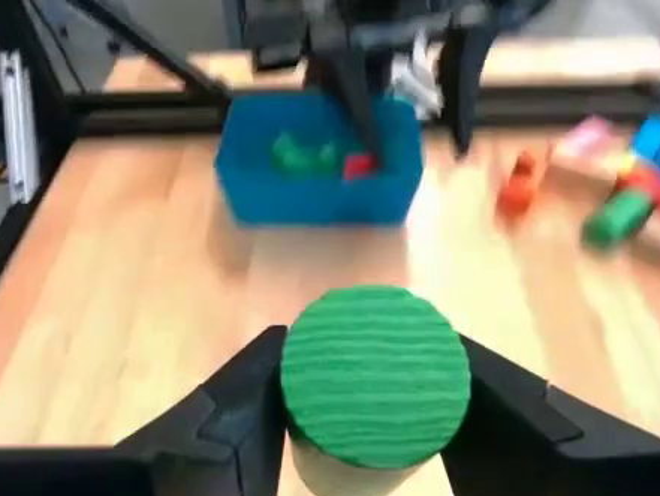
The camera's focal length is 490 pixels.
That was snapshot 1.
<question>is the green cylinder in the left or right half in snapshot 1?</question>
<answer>right</answer>
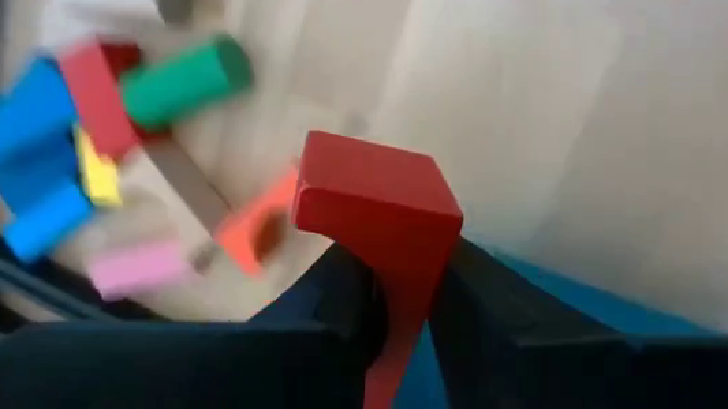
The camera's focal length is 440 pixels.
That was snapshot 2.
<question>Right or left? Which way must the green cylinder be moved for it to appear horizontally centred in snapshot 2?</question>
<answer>right</answer>
